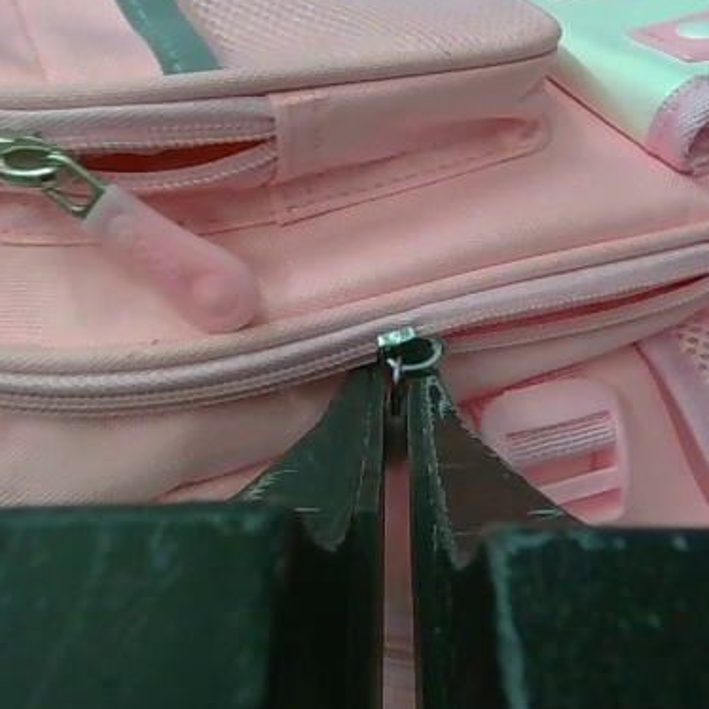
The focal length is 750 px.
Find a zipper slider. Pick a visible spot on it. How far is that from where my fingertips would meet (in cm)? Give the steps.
Where the fingertips would meet: pixel (398, 380), depth ≈ 14.9 cm
Zipper slider: pixel (203, 279), depth ≈ 12.2 cm
Forward = object depth - fingertip depth = 12.2 - 14.9 = -2.7 cm
Right of the fingertips ≈ -3.2 cm
Down from the fingertips ≈ -2.0 cm
Straight-line distance = sqrt(forward^2 + right^2 + down^2) = sqrt((-2.7)^2 + (-3.2)^2 + (-2.0)^2) = 4.6 cm
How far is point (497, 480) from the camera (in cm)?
8.6
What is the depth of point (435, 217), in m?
0.138
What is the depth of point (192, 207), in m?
0.133
